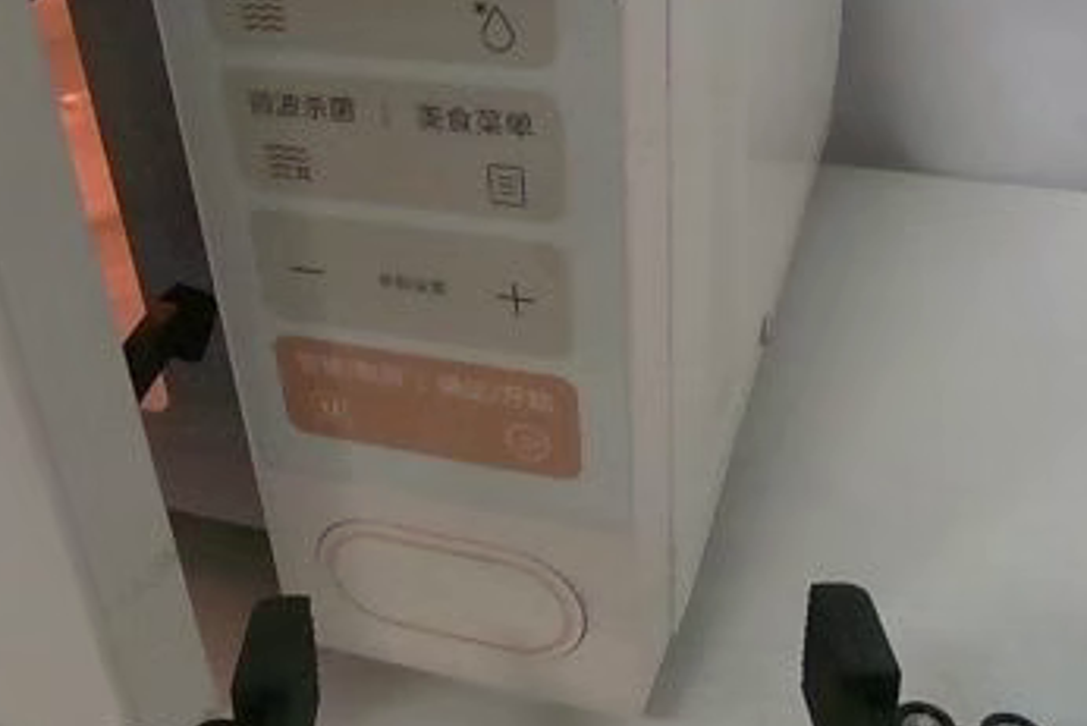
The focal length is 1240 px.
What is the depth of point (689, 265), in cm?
22.7
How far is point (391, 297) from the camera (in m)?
0.22
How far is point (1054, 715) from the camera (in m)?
0.27
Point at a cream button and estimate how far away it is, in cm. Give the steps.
Pixel: (447, 589)
Edge pixels: (323, 558), (583, 618)
Span in pixels = sqrt((583 - 323)**2 + (618 - 558)**2) = 267 px
True span ~ 5.6 cm
Distance = focal length * true span / span in pixels = 1240 * 5.6 / 267 = 26.0 cm
